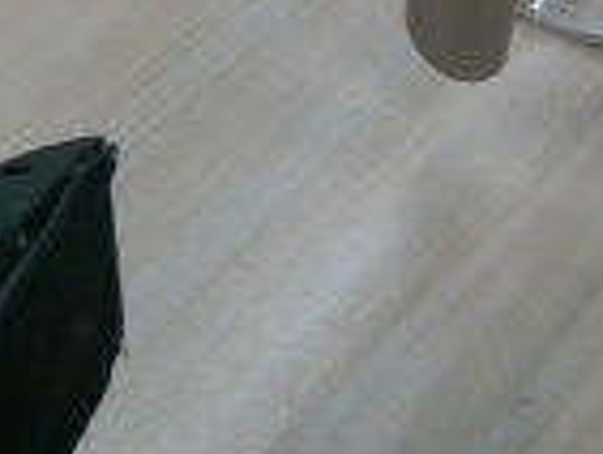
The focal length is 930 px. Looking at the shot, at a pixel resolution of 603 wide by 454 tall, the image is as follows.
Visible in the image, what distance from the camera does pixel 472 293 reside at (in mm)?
151

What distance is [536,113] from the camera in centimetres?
16.7

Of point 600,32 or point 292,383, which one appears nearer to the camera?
point 292,383

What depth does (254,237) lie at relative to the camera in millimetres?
160

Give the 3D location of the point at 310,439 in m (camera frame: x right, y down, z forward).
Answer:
(0.002, 0.031, 0.142)

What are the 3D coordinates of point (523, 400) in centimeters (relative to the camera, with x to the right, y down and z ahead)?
(3.4, 2.6, 14.2)

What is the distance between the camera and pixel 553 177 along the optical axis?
160 mm

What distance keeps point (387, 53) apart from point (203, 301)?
0.195 feet

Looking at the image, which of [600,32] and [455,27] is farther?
[600,32]

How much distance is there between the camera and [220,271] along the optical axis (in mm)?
157

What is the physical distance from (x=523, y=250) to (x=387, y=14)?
0.188 ft

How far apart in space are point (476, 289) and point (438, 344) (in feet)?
0.038

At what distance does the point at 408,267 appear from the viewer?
0.154 m

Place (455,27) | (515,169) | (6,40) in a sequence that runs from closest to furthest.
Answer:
1. (455,27)
2. (515,169)
3. (6,40)

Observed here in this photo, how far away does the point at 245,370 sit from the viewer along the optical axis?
0.148 m

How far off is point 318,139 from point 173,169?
26 millimetres

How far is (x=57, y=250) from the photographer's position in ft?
0.281

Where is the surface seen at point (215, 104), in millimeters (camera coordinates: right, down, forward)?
(-16, -23, 174)

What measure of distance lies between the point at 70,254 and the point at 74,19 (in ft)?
0.362

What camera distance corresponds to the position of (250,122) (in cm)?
17.1

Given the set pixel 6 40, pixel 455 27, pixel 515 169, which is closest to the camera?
pixel 455 27

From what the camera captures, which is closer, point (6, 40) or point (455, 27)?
point (455, 27)

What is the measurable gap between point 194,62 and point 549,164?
70mm
